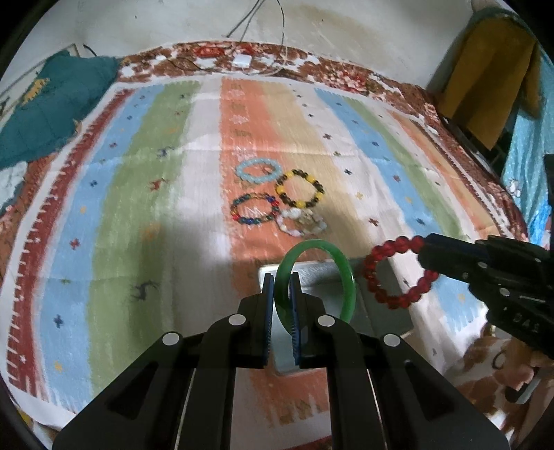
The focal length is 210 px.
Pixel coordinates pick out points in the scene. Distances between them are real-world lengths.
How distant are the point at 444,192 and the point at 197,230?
61.5 cm

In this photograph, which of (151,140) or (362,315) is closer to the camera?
(362,315)

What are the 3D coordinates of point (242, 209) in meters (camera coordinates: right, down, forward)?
(-0.052, -0.027, 0.287)

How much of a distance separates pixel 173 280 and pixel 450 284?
0.43 meters

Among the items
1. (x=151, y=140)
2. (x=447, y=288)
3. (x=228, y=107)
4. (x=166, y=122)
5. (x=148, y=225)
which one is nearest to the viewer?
(x=148, y=225)

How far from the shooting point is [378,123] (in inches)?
23.65

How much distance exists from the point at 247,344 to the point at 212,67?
2.855 ft

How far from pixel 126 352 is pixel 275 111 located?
21.69 inches

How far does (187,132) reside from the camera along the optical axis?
36.1cm

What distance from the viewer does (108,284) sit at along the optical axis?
0.597 ft

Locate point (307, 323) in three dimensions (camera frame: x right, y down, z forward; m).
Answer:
(0.011, 0.038, 0.078)

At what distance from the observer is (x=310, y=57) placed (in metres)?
0.74

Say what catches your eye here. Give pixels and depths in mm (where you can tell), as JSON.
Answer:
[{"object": "striped cloth", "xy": [139, 208], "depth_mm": 249}, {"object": "light blue bracelet", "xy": [258, 171]}, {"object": "green bangle", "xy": [341, 270]}, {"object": "silver metal tray", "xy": [312, 273], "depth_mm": 204}, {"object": "red bracelet", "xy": [391, 298]}, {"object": "yellow garment", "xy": [485, 80]}]

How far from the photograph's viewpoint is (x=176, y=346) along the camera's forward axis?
61mm

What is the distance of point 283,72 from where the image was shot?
0.66 metres

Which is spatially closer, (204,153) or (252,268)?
(252,268)

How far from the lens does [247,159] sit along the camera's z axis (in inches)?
13.76

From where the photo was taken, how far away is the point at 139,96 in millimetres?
429
